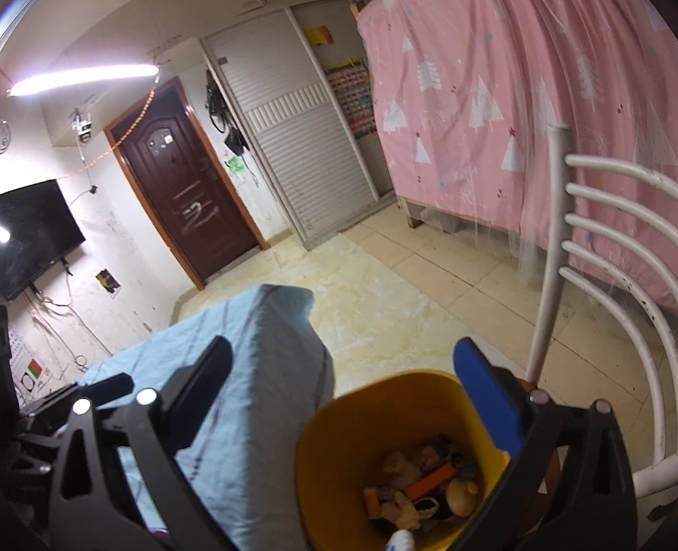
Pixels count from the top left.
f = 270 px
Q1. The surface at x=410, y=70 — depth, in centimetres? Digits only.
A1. 105.6

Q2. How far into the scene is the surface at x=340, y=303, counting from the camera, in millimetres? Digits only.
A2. 1542

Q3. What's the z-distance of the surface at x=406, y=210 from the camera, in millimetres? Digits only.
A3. 1787

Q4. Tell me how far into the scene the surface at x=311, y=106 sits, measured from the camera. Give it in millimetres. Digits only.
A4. 1797

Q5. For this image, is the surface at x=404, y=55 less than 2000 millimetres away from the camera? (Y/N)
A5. Y.

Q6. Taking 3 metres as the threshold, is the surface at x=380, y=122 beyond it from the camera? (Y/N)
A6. N.

